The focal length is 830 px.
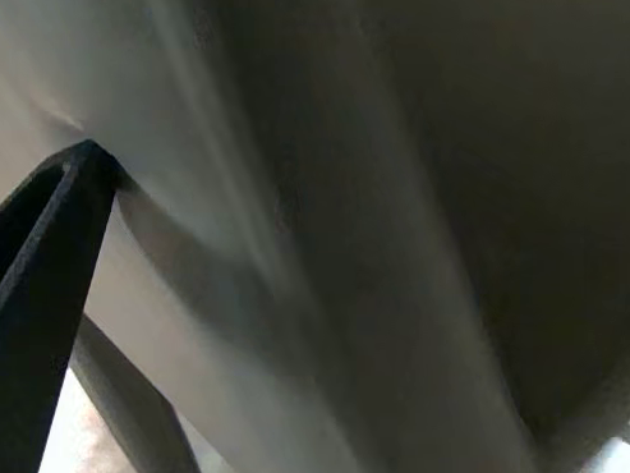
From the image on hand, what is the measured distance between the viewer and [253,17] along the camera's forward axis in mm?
106

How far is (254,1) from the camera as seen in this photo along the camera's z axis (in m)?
0.105

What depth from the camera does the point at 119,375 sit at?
558mm

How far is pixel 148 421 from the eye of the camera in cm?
60.4

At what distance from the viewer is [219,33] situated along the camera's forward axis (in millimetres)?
105

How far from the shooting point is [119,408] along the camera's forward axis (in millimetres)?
582
